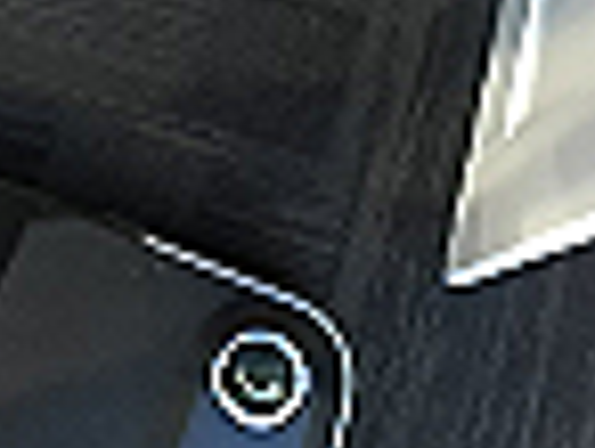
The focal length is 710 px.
From the camera's viewpoint, the farther of the surface at (476,338) and the surface at (93,264) is the surface at (476,338).
Between the surface at (232,264) and the surface at (69,256), the one closer to the camera is the surface at (69,256).
Relative to the camera, the surface at (427,370) is deeper than the surface at (28,215) by 22 cm.
In this image, the depth of the surface at (468,362) is roughly 73 cm.
The actual distance between the surface at (28,215) and the surface at (476,338) is close to 45 cm.
